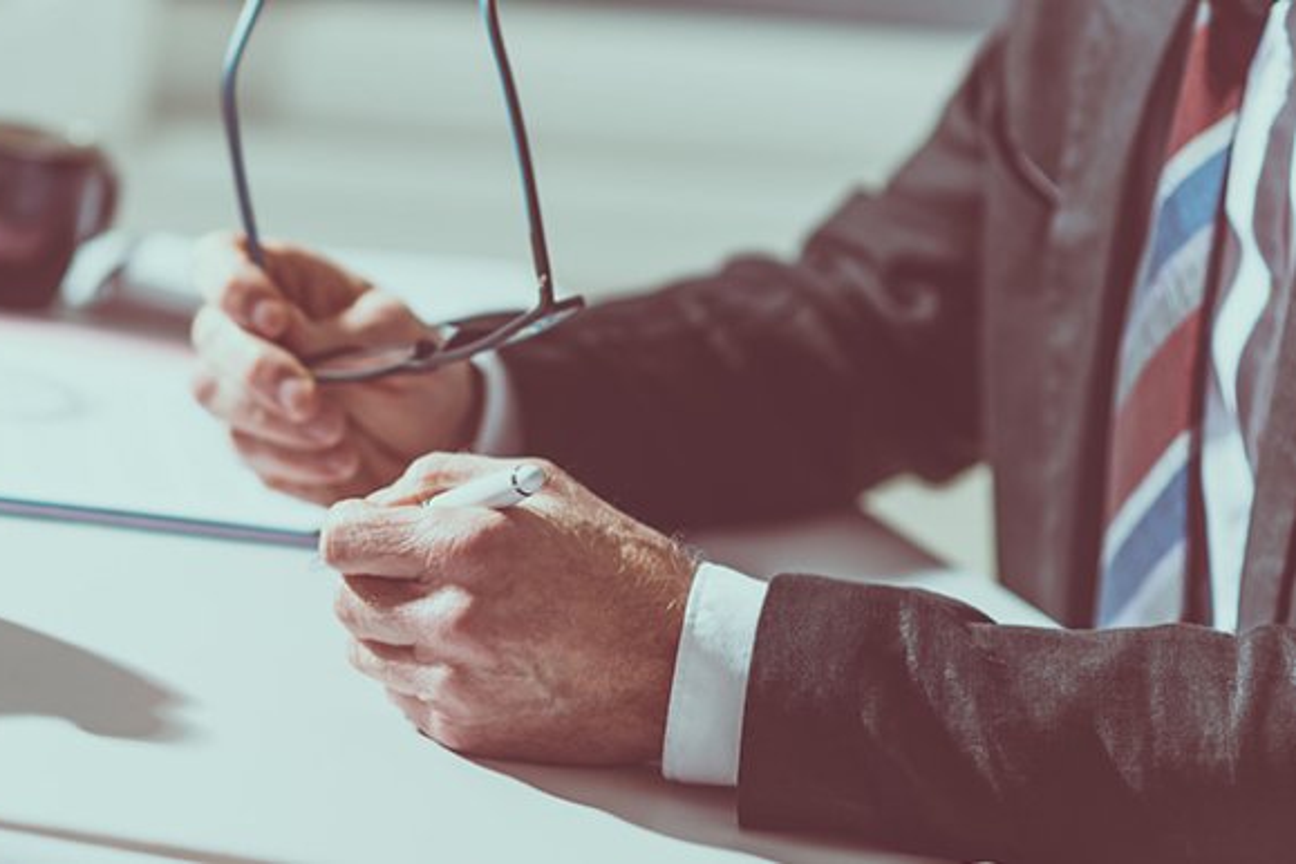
how far is it the dark red mug located at (23, 209) to the white shirt cuff located at (712, 677)
approximately 0.61m
